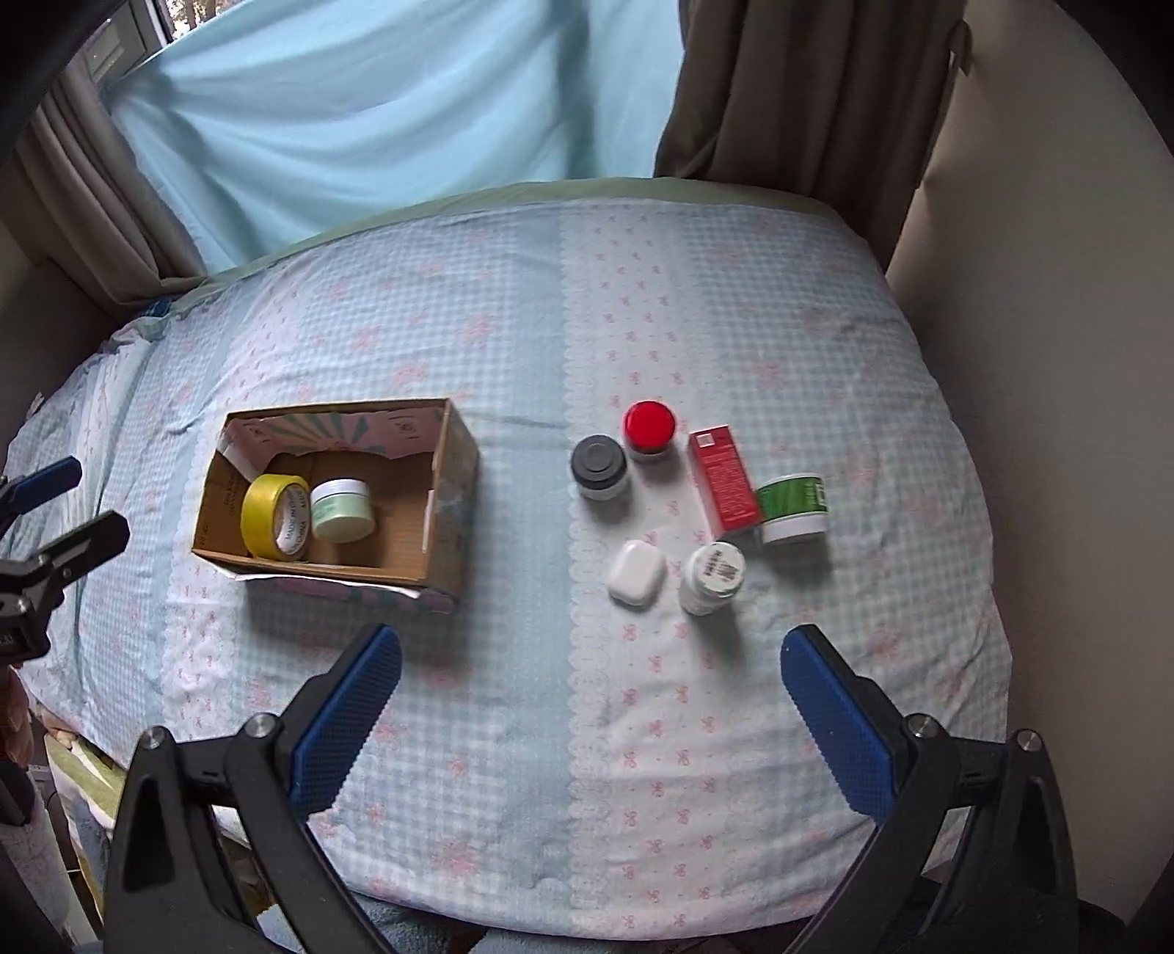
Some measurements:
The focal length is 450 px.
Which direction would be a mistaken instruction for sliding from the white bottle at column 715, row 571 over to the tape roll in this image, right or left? right
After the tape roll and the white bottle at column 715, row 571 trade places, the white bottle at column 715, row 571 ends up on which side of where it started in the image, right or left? left
